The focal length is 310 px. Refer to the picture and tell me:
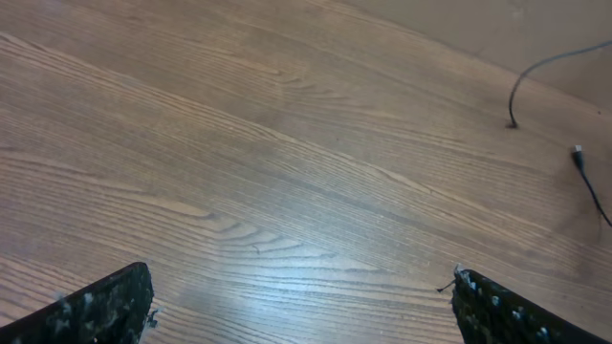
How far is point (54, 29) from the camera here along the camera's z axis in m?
0.489

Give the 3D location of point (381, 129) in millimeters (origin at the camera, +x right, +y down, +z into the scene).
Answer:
(131, -77, 553)

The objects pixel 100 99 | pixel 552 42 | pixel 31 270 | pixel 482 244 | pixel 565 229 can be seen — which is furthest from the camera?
pixel 552 42

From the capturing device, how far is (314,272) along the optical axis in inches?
16.76

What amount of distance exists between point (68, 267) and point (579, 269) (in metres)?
0.768

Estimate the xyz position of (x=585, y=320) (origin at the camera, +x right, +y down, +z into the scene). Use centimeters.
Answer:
(44.3, 23.6, 49.0)

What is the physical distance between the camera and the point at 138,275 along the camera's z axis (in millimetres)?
88

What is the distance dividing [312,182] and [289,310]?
0.183m

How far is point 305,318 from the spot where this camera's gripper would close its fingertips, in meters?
0.342

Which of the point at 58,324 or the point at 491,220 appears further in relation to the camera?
the point at 491,220

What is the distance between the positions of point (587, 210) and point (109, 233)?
80.9 cm

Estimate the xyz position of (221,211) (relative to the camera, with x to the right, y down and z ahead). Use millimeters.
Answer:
(-119, 54, 431)

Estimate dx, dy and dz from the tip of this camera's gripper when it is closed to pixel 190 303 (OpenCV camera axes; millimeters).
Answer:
(-141, 127, 283)

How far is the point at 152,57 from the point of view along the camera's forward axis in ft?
1.666

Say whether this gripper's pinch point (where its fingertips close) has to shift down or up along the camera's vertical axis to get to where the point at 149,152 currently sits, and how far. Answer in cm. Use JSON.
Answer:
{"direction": "up", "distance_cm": 6.3}

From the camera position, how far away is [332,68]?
588mm

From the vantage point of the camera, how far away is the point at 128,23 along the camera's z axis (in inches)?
20.65

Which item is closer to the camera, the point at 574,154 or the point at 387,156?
the point at 387,156

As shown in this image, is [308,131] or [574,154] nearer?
[308,131]

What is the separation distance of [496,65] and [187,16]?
66.9 cm

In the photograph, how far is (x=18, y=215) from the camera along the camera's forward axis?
0.374 metres

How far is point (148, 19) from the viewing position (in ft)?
1.764

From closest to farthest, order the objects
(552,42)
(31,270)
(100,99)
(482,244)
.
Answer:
(31,270)
(100,99)
(482,244)
(552,42)

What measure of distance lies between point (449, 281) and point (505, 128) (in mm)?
356

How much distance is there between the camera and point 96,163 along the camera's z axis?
16.50 inches

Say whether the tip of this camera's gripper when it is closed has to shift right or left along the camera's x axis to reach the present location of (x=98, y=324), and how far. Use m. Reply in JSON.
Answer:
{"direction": "left", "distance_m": 0.048}

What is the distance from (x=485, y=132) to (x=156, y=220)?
23.76 inches
